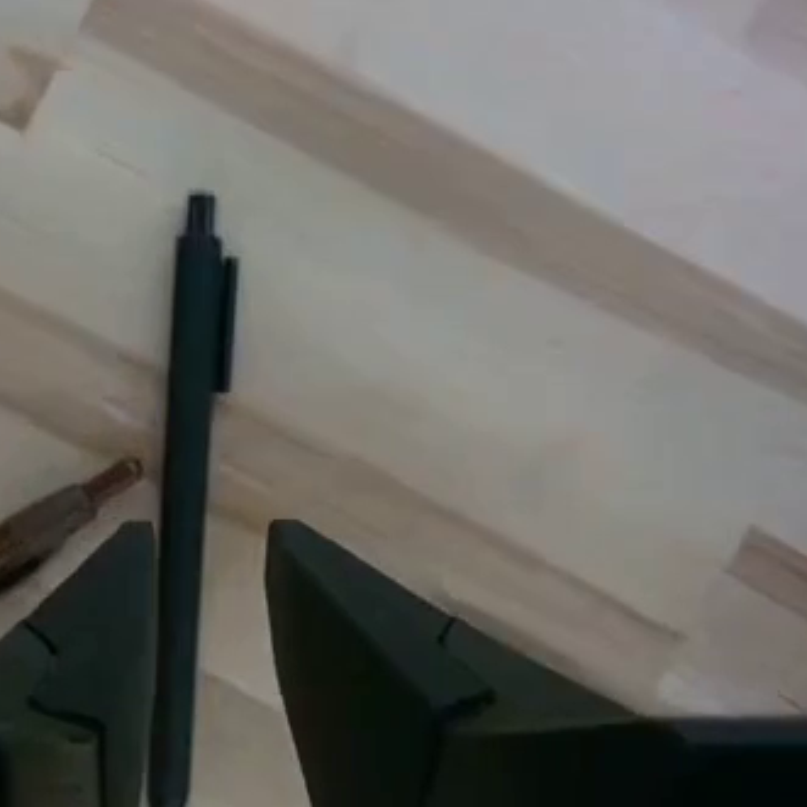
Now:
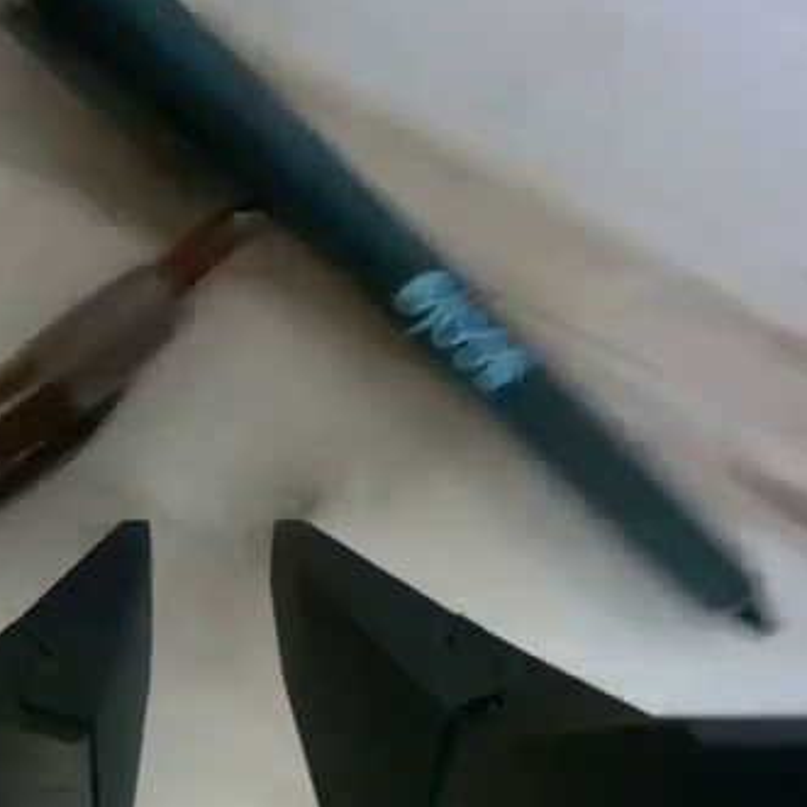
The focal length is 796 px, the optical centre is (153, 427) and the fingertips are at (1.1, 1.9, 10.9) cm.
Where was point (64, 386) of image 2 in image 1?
[25, 542]
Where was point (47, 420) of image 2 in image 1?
[13, 559]
